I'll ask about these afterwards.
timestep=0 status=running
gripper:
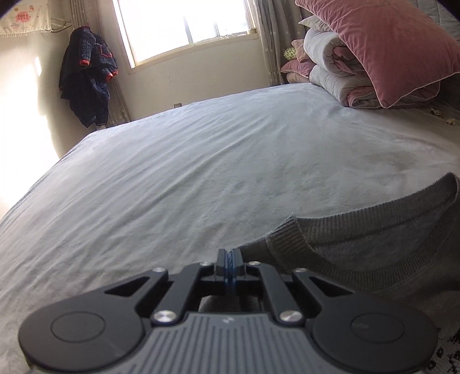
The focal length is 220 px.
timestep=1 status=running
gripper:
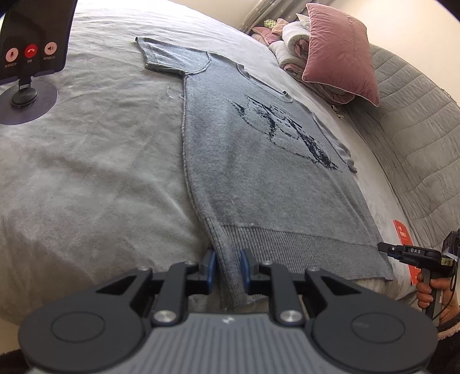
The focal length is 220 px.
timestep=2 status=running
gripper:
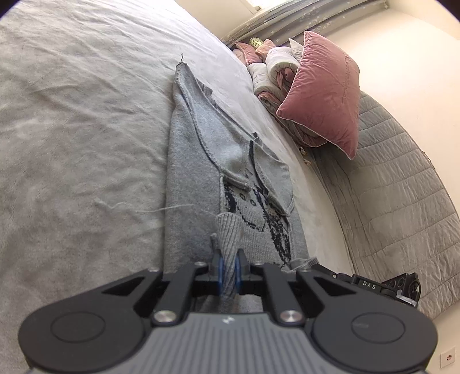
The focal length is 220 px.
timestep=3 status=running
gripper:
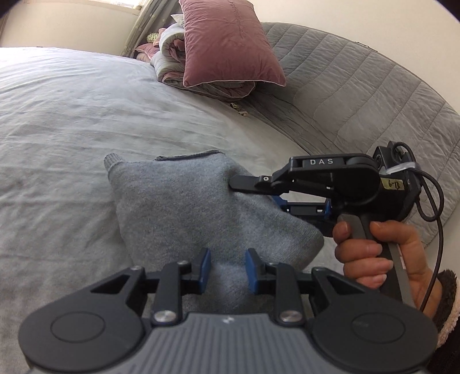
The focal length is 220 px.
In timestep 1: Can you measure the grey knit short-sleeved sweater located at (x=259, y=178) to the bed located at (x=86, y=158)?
Around 7.1 inches, point to point.
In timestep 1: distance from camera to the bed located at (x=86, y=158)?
Close to 5.5 inches.
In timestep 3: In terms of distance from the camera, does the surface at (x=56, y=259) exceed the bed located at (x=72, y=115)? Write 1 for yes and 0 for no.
0
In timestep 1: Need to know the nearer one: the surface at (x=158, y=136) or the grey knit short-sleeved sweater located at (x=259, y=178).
The surface at (x=158, y=136).
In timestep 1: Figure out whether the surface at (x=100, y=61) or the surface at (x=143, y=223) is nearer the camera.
The surface at (x=143, y=223), it seems.
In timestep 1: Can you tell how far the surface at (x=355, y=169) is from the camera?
I'd estimate 21.6 inches.
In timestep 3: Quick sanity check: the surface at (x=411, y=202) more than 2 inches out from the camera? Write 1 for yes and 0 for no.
1
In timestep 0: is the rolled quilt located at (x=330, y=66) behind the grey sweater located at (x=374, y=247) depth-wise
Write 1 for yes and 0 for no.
1
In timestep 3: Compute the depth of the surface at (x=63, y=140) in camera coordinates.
The surface at (x=63, y=140) sits about 9.0 inches away.
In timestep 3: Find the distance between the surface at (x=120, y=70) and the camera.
About 27.3 inches.
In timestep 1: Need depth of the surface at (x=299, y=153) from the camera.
The surface at (x=299, y=153) sits about 13.8 inches away.
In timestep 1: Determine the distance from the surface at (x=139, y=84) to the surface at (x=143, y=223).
My estimate is 7.8 inches.
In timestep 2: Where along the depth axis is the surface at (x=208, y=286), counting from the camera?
Depth: 3.8 inches.
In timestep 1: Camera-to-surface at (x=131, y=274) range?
Somewhere near 3.3 inches.
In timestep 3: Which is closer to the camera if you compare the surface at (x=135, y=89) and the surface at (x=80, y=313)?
It's the surface at (x=80, y=313).
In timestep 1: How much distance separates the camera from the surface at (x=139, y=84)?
It's 9.1 inches away.
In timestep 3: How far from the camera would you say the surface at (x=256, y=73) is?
Estimated at 28.1 inches.
